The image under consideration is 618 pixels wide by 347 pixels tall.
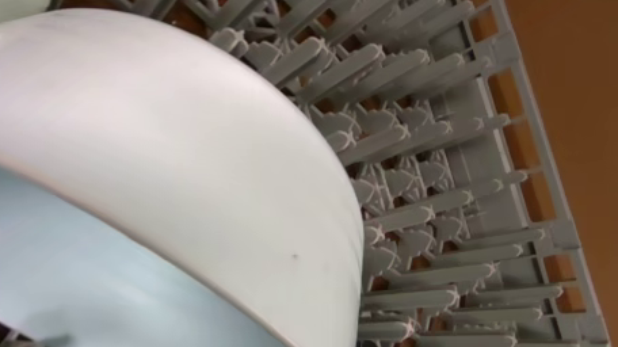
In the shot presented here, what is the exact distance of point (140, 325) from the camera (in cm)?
14.3

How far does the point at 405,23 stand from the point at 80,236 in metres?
0.326

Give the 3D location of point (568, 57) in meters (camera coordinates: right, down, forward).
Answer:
(0.326, -0.146, 0.533)

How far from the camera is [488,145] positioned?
0.434 metres

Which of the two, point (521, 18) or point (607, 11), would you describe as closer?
point (607, 11)

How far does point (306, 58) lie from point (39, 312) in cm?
17.9

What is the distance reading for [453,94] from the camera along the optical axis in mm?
448

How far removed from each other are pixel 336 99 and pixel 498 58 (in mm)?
183

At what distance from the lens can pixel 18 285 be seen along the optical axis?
0.126 m

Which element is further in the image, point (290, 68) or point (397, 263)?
point (397, 263)

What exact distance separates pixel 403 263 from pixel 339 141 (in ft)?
0.387

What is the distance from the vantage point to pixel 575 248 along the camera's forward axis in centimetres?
39.6

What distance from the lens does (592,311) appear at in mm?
394

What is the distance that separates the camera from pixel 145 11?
0.262 m

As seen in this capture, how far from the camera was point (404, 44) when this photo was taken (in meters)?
0.441

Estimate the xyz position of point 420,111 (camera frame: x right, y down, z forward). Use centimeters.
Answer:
(10.4, -5.7, 40.4)

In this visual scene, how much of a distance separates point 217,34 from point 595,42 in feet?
1.523

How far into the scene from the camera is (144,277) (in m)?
0.143

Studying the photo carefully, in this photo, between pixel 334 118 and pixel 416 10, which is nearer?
pixel 334 118

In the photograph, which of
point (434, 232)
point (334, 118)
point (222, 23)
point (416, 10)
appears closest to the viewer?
point (222, 23)

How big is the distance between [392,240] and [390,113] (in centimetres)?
10.7

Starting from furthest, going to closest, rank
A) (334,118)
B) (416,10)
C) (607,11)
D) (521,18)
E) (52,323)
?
(521,18) > (607,11) > (416,10) > (334,118) > (52,323)

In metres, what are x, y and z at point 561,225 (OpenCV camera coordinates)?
(0.244, 0.050, 0.402)
